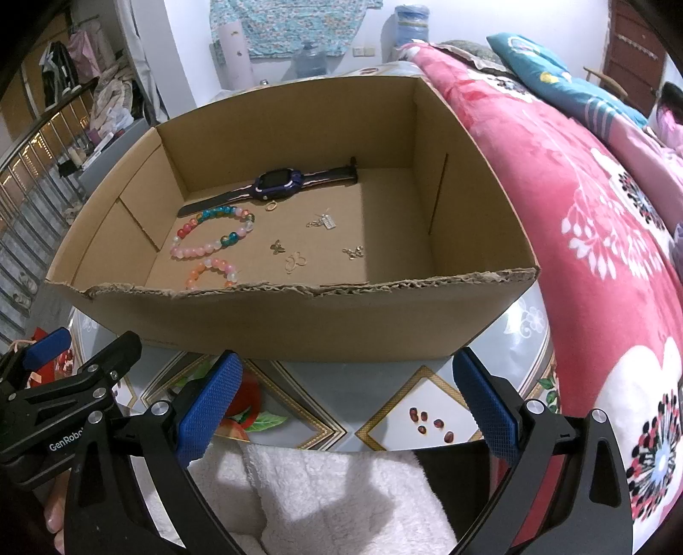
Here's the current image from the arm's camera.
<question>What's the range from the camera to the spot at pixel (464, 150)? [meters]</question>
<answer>0.125 meters</answer>
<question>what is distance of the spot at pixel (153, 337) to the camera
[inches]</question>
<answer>6.0 inches</answer>
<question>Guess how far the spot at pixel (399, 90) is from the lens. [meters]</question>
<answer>0.198 meters</answer>
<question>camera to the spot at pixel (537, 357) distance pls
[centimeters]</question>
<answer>15.8 centimeters</answer>
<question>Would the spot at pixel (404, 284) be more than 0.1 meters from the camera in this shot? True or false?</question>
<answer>false</answer>
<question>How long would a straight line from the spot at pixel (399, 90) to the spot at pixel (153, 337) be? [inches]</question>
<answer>11.7 inches</answer>
